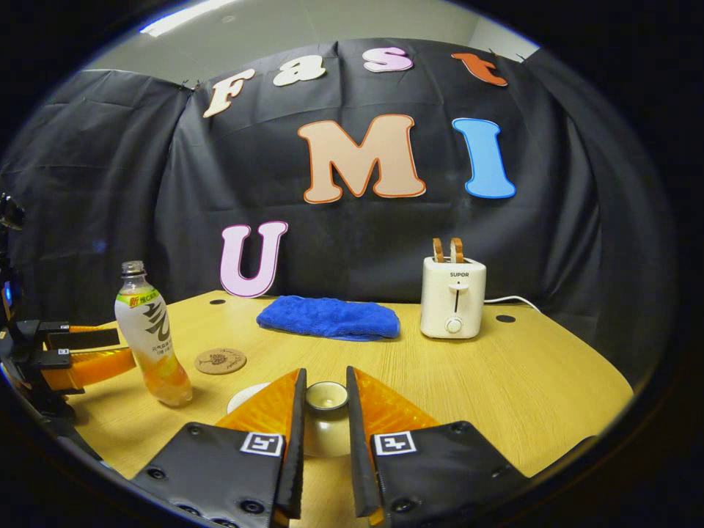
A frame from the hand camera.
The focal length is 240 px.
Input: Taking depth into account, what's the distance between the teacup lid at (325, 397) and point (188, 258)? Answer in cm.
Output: Around 111 centimetres, point to point.
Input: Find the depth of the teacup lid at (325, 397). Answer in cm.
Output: Depth: 12 centimetres.
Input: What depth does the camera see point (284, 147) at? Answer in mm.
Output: Its depth is about 733 millimetres.
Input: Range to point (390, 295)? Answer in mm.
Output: Somewhere near 731 millimetres.
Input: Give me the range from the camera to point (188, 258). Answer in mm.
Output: Depth: 915 millimetres.
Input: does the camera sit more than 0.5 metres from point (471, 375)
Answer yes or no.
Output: no
